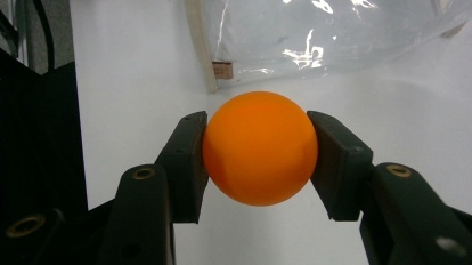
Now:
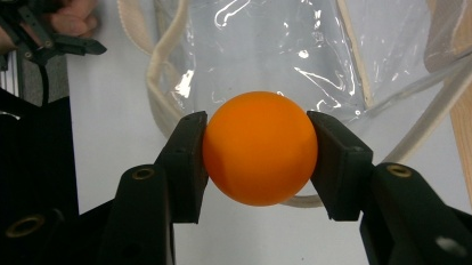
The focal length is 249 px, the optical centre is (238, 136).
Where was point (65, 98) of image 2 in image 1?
[72, 63]
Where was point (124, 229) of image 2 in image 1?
on the gripper
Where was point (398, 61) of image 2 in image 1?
out of view
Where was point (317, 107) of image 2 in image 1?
[375, 31]
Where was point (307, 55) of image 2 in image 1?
out of view
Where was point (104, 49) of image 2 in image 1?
out of view
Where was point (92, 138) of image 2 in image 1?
[100, 83]
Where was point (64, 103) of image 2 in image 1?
[70, 66]
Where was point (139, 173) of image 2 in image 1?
on the gripper
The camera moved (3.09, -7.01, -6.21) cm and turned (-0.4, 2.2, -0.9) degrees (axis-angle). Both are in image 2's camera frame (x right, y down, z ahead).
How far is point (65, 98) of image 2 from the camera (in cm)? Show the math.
In image 1: (72, 63)
Lens distortion: small
With the camera's turn undone = (72, 63) rotated by (0.4, -2.2, 0.9) degrees = (59, 56)
Disparity in y = 56 − 98 = -42 px
Pixels from centre = 56 − 136 = -80 px
Depth = (focal length × move down − pixels from centre × move ahead) ÷ disparity = (249 × (-7.01) − (-80) × (-6.21)) ÷ (-42) = (-1745.49 − 496.8) ÷ (-42) = -2242.29 ÷ (-42) = 53.4 cm
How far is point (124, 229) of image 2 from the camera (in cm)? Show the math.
In image 1: it moves with the camera, so can't triangulate
Depth ≈ 5.4 cm
